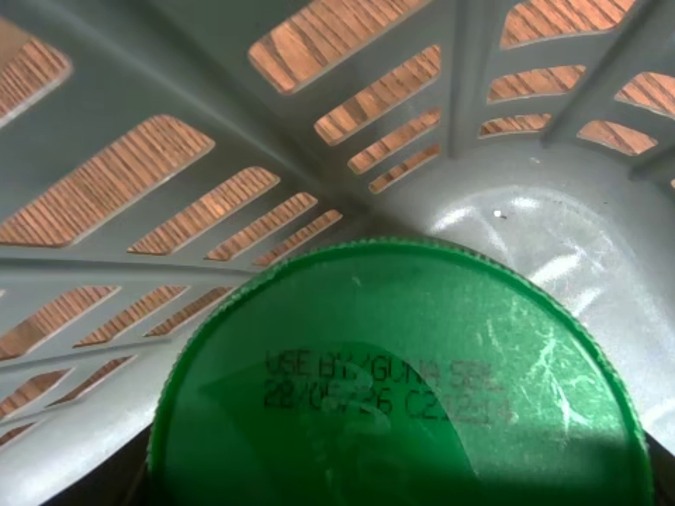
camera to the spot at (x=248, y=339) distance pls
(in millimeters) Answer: ~69mm.
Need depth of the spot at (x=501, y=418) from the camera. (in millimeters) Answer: ~63mm.
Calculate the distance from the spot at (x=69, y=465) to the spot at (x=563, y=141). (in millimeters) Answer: ~188mm.
